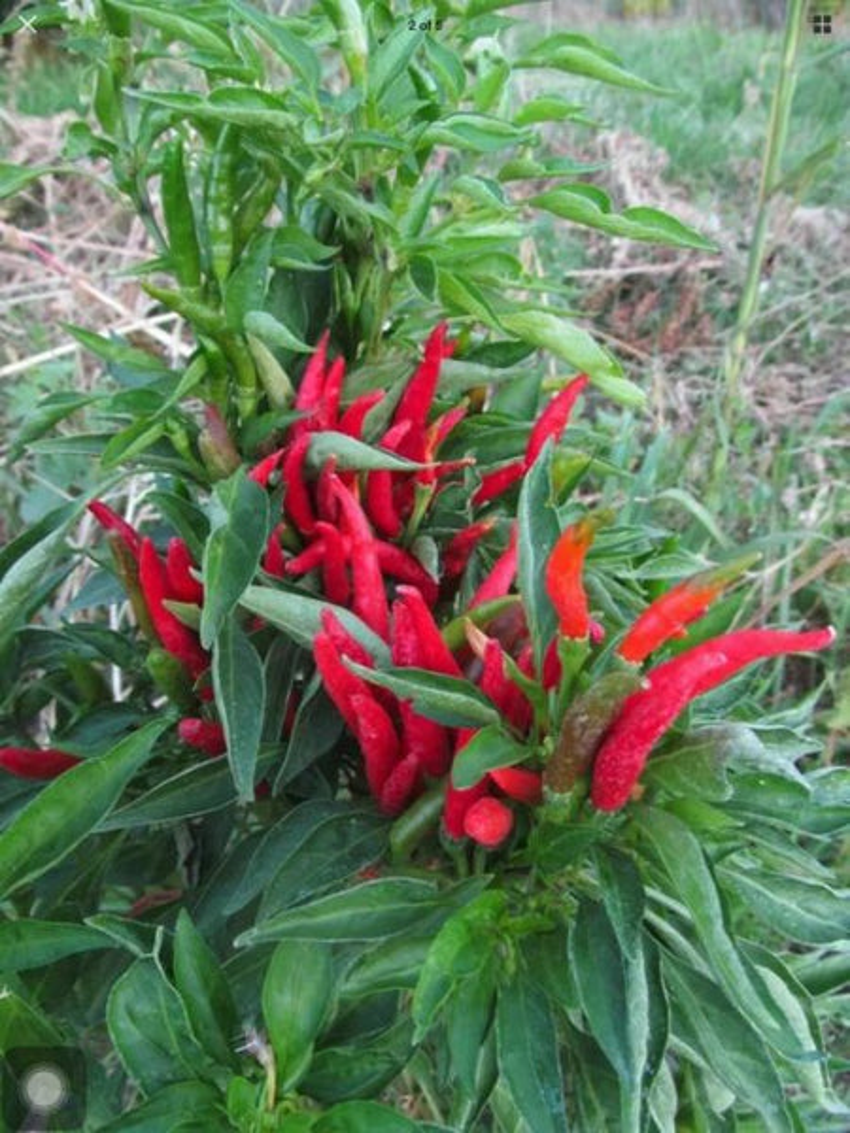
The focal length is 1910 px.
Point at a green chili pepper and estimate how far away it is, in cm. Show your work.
Pixel: (221, 204)
Edges: (220, 286), (227, 125)
Apparent span = sqrt((227 - 220)^2 + (286 - 125)^2) = 161 px
Real span: about 4.9 cm
Depth = focal length * real span / apparent span = 1910 * 4.9 / 161 = 58.1 cm
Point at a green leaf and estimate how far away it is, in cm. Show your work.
Pixel: (711, 920)
Edges: (648, 807), (792, 1058)
Apparent span = sqrt((792 - 648)^2 + (1058 - 807)^2) = 289 px
Real span: about 7.6 cm
Depth = focal length * real span / apparent span = 1910 * 7.6 / 289 = 50.2 cm
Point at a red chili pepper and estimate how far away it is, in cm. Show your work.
Pixel: (677, 697)
Edges: (594, 771), (832, 629)
Apparent span = sqrt((832 - 594)^2 + (771 - 629)^2) = 277 px
Real span: about 7.3 cm
Depth = focal length * real span / apparent span = 1910 * 7.3 / 277 = 50.3 cm
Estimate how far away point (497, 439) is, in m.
0.65
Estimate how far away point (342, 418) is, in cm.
61.0
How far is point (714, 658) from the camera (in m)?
0.49
